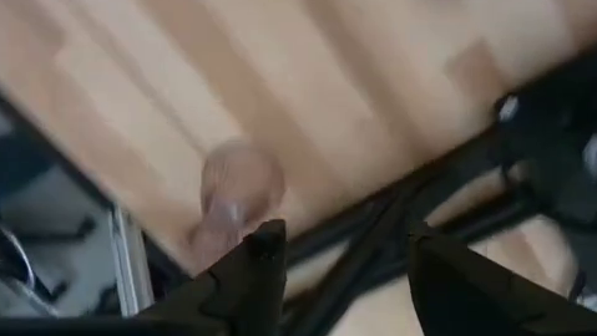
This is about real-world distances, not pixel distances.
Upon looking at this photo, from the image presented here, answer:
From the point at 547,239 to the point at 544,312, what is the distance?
334 mm

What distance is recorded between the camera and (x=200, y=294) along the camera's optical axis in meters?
0.065

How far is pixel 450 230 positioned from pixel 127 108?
0.950 feet

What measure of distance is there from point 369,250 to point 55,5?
0.294m

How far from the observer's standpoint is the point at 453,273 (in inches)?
3.02

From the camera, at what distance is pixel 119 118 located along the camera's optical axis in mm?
335

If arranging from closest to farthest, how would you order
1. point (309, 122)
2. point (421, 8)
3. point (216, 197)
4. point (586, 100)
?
point (586, 100) → point (421, 8) → point (309, 122) → point (216, 197)

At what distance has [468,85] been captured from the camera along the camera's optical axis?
28.8cm

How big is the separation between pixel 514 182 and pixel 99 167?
35.4 centimetres

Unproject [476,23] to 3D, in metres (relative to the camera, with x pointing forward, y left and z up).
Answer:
(0.268, -0.120, 0.097)

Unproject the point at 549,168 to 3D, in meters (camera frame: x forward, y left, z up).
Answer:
(0.288, -0.182, 0.000)

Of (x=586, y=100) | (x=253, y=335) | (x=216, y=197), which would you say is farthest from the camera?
(x=216, y=197)

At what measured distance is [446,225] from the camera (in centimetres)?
35.1

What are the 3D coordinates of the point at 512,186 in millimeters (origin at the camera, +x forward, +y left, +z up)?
(325, -175, -15)

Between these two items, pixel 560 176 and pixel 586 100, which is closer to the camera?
pixel 586 100

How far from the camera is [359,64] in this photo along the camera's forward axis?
0.949 feet

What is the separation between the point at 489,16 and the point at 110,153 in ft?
1.035

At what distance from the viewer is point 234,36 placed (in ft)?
0.958

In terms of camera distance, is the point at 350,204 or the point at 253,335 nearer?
the point at 253,335

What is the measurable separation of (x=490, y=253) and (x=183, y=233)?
281mm

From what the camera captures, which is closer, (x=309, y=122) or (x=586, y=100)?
(x=586, y=100)

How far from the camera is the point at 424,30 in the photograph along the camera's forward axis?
27.4cm

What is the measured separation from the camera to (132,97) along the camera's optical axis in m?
0.324
